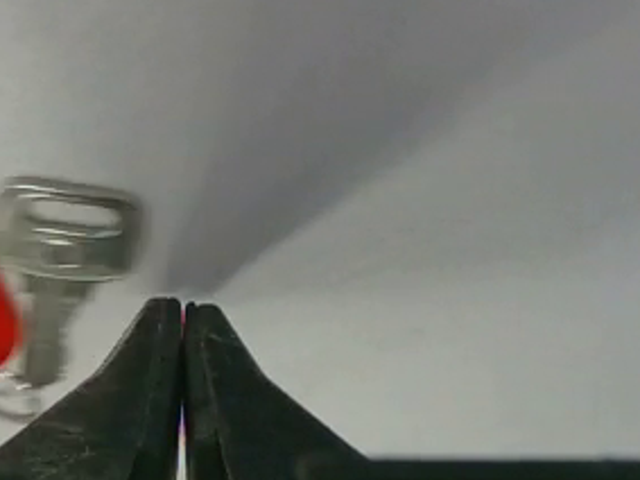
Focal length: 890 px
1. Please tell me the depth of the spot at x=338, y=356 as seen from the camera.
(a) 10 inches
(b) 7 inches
(b) 7 inches
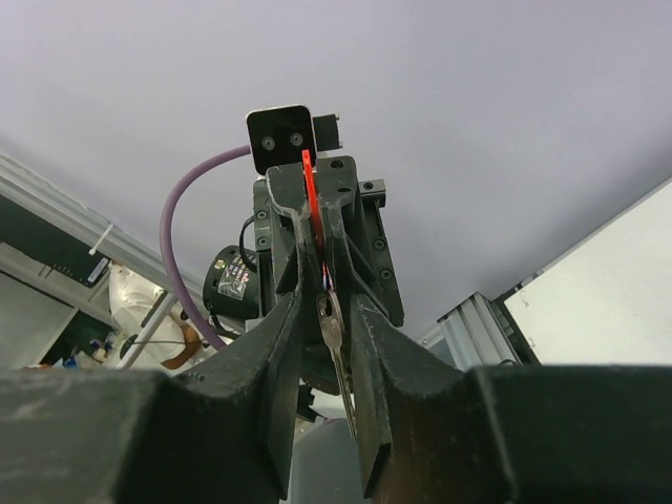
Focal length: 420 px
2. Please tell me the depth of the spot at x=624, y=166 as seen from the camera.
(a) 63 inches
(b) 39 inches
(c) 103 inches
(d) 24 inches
(d) 24 inches
